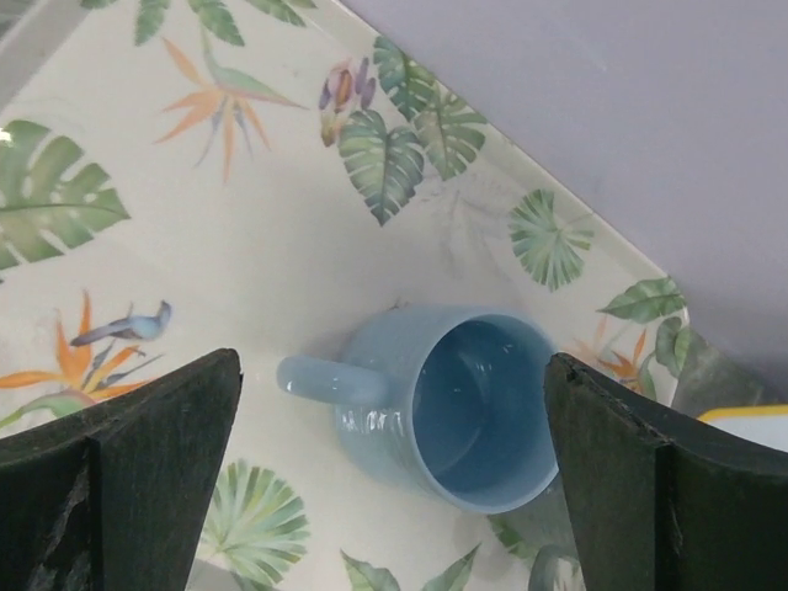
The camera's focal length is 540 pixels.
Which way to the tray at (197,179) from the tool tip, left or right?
left

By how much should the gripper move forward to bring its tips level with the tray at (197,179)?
about 5.5 inches

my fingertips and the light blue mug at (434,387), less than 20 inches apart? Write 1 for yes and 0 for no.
1

